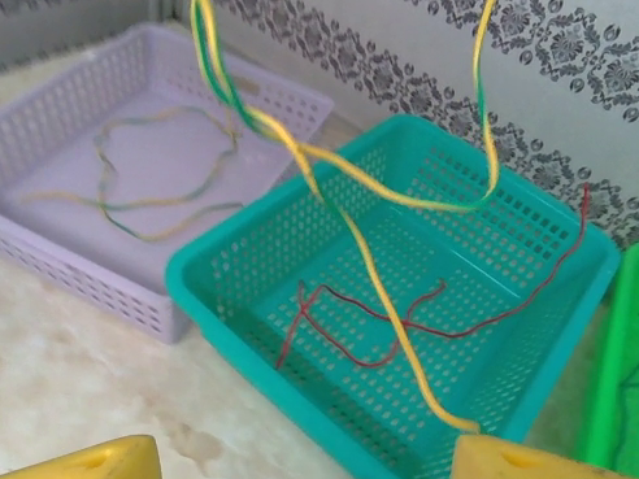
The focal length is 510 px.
lens-to-bench at [18, 379] distance: 384mm.
pixel [411, 83] depth (from camera): 654mm.
camera range to pixel [329, 430]: 305mm.
more remote of pixel [257, 245] and pixel [407, 48]: Pixel [407, 48].
depth of pixel [43, 366]: 395mm.
pixel [569, 265] distance from lens: 505mm.
camera range to pixel [622, 225]: 575mm.
Euclidean distance pixel [329, 430] to the bench at [18, 379]: 253mm.
